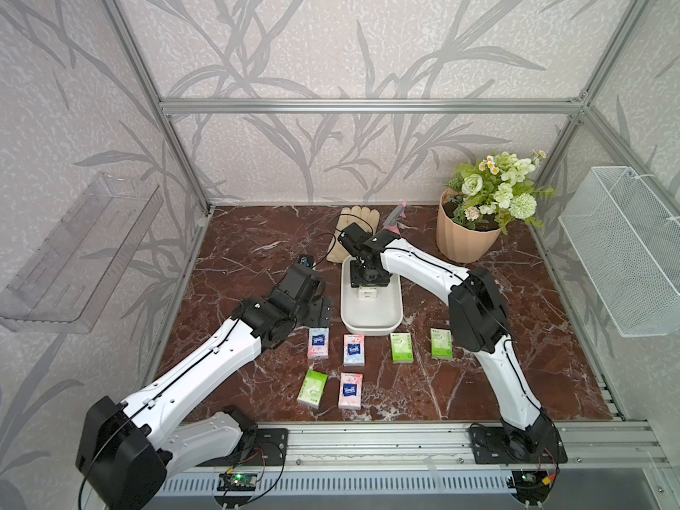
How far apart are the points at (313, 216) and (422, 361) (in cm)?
60.4
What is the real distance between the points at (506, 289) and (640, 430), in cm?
42.2
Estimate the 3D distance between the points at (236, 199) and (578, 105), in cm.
112.9
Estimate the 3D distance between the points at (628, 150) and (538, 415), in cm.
65.7
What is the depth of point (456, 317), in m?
0.574
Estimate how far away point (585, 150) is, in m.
0.984
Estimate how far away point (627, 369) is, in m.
0.840
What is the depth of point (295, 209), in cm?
122.3
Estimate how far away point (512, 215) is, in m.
0.858
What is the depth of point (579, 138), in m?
1.012
